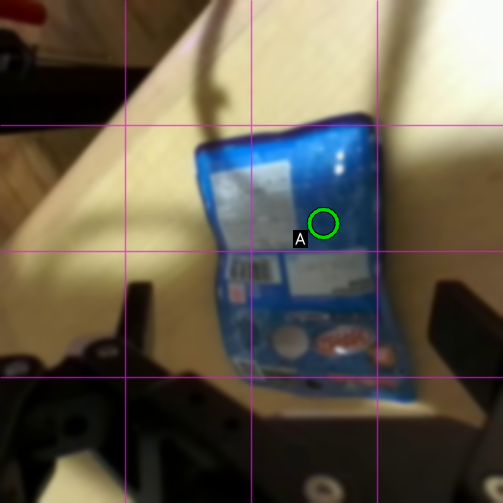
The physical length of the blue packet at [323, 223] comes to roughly 117 millimetres.
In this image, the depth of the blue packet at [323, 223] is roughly 201 millimetres.
